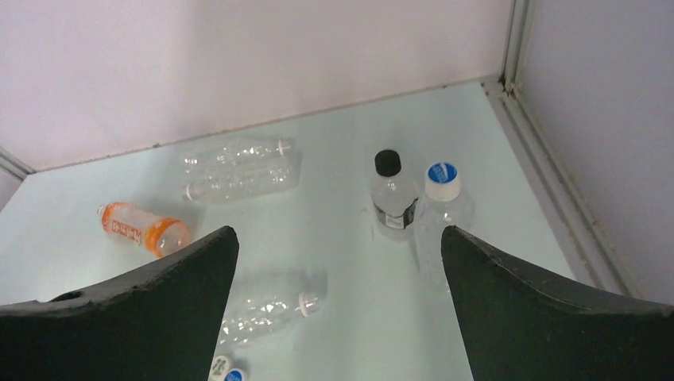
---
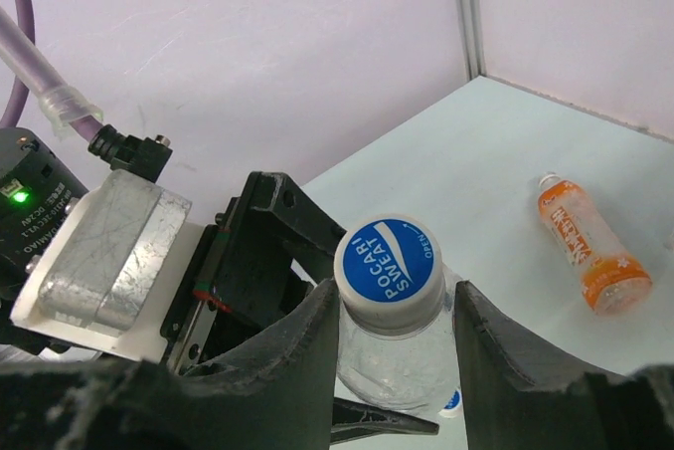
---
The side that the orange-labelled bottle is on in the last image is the right.
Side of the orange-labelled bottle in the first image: left.
